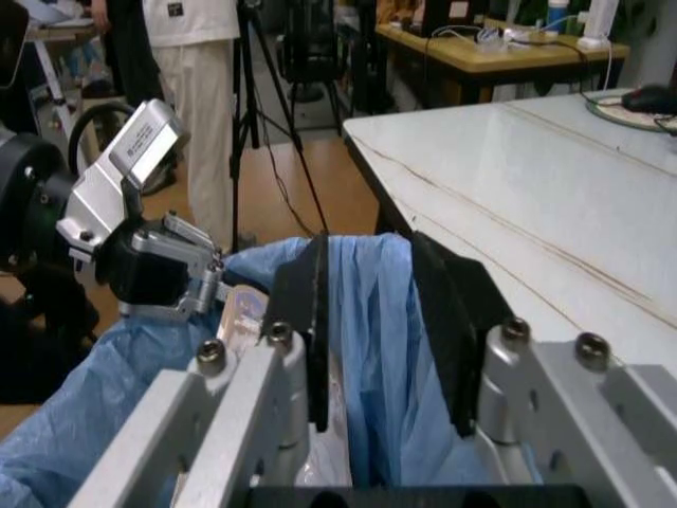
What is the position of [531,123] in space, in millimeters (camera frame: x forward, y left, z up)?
(712, -411, 203)

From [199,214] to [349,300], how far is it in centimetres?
134.6

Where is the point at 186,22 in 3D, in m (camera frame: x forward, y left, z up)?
(1.099, 0.483, 0.558)

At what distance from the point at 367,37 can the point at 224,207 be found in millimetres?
1320

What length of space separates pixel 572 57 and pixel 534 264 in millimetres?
1357

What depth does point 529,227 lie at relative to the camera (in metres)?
0.442

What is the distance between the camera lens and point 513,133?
2.218 ft

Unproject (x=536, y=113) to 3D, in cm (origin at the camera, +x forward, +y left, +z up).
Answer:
(75.5, -44.7, 23.2)

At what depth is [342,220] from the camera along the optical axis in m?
1.992

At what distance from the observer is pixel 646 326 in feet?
1.052

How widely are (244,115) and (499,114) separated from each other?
104.6 cm

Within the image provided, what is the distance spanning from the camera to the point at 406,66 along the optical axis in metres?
1.826

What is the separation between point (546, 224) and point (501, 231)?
0.064 meters

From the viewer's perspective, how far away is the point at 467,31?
5.366 ft

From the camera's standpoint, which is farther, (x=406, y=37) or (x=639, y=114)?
(x=406, y=37)

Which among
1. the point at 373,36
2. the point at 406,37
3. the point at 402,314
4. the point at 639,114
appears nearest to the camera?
the point at 402,314

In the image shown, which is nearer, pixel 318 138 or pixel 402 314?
pixel 402 314

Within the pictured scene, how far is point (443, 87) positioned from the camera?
1492mm

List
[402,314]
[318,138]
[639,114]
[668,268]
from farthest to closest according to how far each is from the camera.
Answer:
[318,138] → [639,114] → [668,268] → [402,314]

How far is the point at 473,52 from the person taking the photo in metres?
1.376

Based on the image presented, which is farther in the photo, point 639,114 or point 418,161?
point 639,114

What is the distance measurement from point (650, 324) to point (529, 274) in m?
0.106

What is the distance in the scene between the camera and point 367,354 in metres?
0.232
